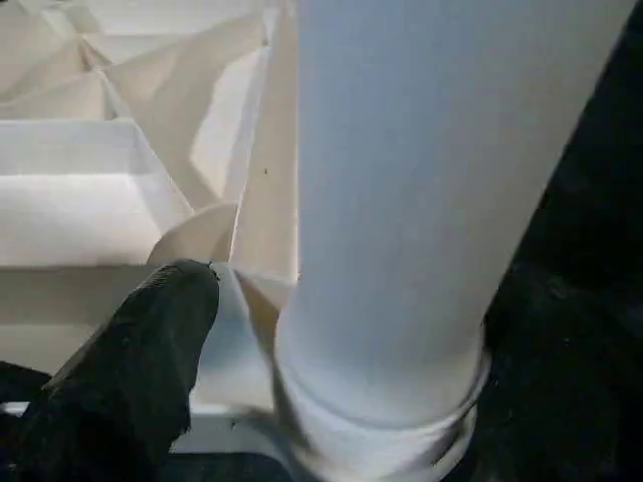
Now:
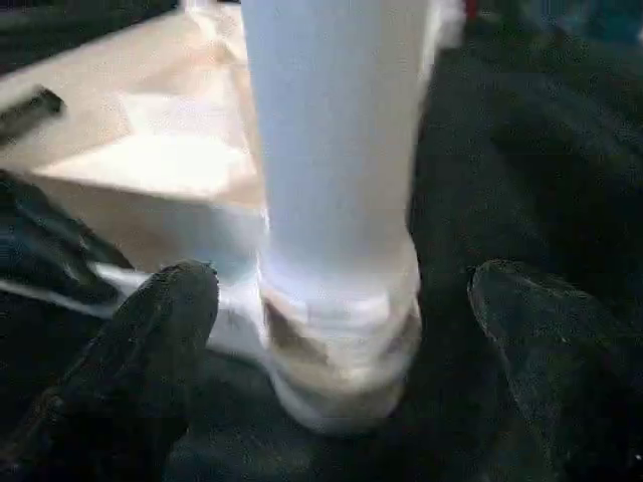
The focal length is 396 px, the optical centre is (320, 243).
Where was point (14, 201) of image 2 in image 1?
out of view
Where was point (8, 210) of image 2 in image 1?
out of view
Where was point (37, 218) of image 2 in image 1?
out of view
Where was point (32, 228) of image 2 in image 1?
out of view
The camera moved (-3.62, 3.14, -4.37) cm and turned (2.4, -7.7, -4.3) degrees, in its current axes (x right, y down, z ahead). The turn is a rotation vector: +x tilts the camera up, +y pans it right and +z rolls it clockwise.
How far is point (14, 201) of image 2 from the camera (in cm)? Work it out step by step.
Same point in image 1: out of view, so can't triangulate
Depth by eye ~ 16.3 cm
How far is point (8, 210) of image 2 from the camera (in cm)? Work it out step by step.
Same point in image 1: out of view, so can't triangulate
Depth by eye ~ 16.1 cm
